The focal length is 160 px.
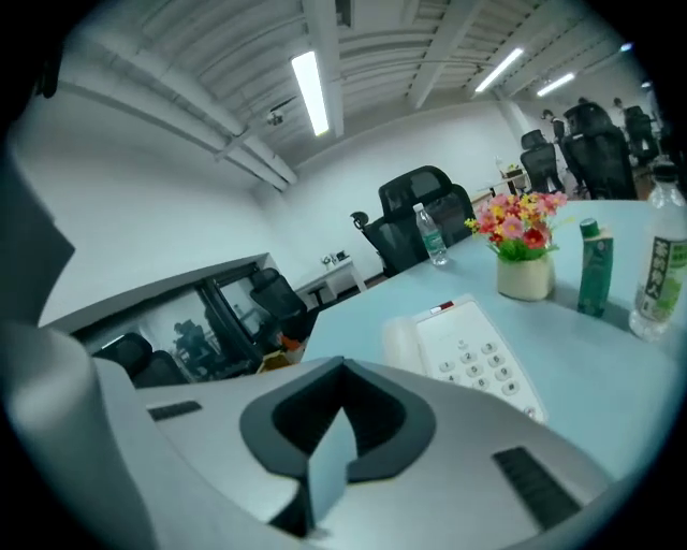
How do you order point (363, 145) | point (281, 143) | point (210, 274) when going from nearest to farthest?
point (210, 274) < point (281, 143) < point (363, 145)

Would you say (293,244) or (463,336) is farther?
(293,244)

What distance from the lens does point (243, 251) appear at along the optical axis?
5.959 feet

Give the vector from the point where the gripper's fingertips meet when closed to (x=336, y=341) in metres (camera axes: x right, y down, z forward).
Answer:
(-0.013, 0.144, 0.351)

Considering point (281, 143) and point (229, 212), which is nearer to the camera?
point (229, 212)

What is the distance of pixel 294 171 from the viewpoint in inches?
108.68

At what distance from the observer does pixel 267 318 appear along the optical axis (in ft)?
7.281

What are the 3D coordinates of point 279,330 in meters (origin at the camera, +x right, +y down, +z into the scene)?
(-0.945, 0.830, 2.248)

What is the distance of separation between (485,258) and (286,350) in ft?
7.617

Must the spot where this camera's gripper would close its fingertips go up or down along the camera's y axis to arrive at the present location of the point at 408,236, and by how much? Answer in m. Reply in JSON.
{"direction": "up", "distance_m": 0.218}

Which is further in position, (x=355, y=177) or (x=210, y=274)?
(x=355, y=177)

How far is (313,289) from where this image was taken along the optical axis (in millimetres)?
2040

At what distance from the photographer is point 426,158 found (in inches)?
98.07

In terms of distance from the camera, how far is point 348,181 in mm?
2735

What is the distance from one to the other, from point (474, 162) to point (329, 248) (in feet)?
11.409

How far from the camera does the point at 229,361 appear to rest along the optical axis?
137.9cm

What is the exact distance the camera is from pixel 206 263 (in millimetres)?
1220

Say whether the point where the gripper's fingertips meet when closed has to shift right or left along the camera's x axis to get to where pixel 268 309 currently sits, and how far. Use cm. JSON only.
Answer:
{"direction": "left", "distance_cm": 73.9}

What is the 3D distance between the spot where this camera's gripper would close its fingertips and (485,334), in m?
0.205

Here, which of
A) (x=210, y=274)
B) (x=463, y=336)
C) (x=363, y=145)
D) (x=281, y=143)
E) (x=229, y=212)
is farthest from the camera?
(x=363, y=145)

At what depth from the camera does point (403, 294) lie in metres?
0.506

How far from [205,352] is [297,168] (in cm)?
324.5

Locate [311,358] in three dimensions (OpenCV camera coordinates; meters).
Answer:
(-0.090, 0.240, 0.430)

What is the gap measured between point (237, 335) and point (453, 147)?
4.658 metres

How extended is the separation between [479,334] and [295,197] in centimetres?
330.0

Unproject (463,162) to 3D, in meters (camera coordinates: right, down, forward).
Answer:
(2.362, -2.204, 2.387)

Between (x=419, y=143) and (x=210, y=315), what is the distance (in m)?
4.229
